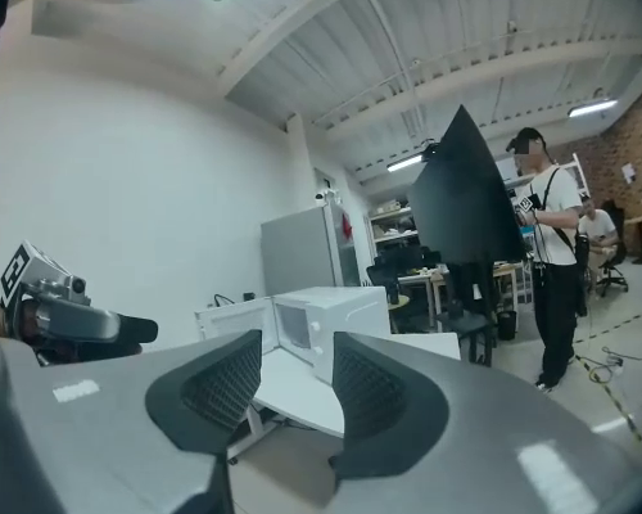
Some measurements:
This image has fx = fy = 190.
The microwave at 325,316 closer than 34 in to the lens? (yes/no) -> Yes.
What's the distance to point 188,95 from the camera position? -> 100.9 cm.
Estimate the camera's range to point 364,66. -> 139.1 cm.
